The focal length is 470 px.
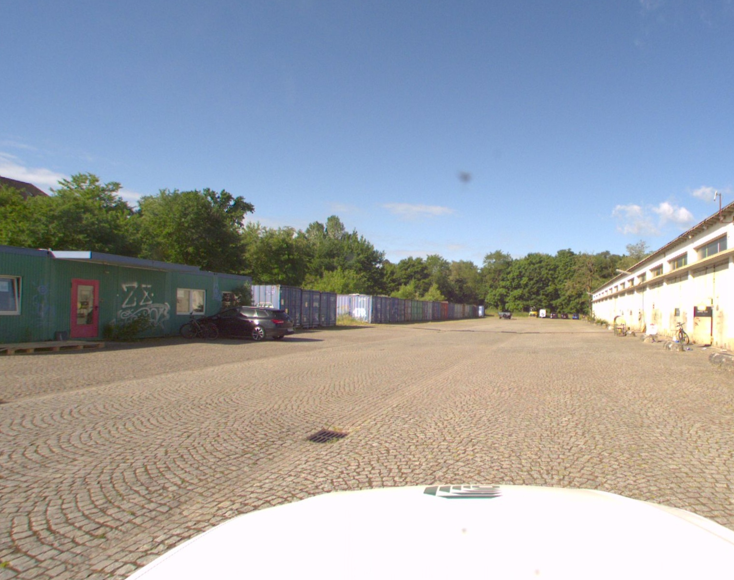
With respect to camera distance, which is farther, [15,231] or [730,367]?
[15,231]

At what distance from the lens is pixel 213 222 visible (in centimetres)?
5445

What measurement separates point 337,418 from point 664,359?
11.8 metres

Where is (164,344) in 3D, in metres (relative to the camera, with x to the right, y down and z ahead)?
(-7.16, 2.04, 18.89)

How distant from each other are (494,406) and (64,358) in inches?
482

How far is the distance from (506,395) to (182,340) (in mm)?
16003

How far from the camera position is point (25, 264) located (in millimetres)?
16711

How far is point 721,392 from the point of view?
764 cm

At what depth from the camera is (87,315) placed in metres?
20.1

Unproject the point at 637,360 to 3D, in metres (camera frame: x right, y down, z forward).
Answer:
(8.51, 2.18, 13.24)

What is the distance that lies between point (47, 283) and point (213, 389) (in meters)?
10.9

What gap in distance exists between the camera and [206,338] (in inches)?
808

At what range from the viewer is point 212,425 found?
6.52 metres

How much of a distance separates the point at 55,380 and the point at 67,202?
3423cm

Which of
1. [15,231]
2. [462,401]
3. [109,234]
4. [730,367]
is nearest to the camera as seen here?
[462,401]

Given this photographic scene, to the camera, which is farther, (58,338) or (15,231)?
(15,231)

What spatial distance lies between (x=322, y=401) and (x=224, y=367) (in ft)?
19.9

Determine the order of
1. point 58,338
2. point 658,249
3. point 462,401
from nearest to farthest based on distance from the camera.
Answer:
1. point 462,401
2. point 58,338
3. point 658,249

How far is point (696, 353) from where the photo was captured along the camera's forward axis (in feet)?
50.3

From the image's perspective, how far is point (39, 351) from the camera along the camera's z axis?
51.8ft

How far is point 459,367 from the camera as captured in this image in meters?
13.0

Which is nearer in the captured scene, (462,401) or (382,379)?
(462,401)

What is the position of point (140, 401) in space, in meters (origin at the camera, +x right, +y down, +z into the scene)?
(-3.52, 1.80, 8.30)
